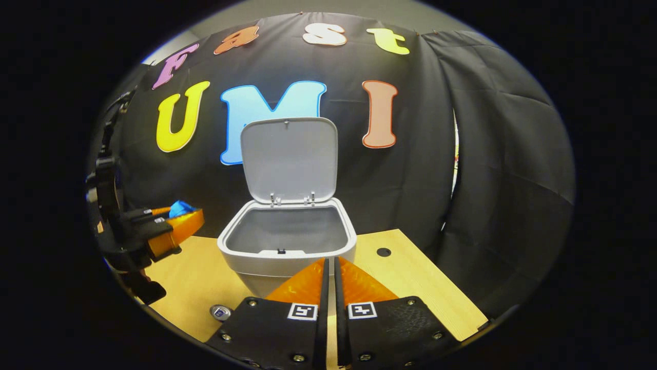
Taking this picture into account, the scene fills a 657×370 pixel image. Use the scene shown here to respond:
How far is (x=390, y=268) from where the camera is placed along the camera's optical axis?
450 millimetres

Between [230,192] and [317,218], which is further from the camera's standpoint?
[230,192]

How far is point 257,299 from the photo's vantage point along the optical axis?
0.212 ft

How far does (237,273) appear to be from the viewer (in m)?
0.21

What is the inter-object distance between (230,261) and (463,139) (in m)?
0.77

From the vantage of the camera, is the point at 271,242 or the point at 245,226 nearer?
the point at 245,226

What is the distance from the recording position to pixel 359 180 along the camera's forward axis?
59.5cm

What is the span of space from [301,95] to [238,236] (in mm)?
482

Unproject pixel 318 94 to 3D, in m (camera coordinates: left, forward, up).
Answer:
(0.035, 0.452, 0.354)

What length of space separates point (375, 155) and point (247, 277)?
0.56 m

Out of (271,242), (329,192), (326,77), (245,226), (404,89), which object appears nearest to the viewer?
(245,226)

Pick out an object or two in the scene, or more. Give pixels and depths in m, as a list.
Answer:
- worktop (410, 277): 0.389 m
- open bin (287, 241): 0.403 m

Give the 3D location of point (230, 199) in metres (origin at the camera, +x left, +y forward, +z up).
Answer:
(0.354, 0.509, -0.040)

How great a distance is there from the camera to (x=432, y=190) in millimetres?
594

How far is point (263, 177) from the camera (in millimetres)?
325

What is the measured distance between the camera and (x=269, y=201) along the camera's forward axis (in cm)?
35.2

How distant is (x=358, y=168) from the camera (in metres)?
0.58

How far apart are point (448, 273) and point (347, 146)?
0.79 metres
